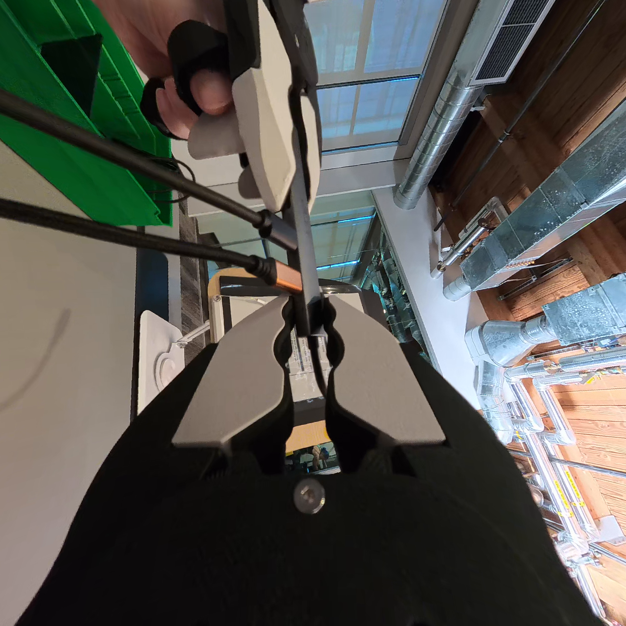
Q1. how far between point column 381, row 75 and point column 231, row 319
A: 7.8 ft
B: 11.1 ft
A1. B: 11.1 ft

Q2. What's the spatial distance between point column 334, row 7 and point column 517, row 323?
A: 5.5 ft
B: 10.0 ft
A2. B: 10.0 ft

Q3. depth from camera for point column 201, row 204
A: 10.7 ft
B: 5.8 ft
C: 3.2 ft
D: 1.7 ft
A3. A: 10.7 ft

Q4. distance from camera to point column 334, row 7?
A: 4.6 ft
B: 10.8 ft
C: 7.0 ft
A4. C: 7.0 ft

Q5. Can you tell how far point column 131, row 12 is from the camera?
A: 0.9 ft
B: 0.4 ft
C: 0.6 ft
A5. B: 0.4 ft

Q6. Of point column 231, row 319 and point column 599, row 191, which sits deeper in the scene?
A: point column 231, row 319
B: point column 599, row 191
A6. B: point column 599, row 191

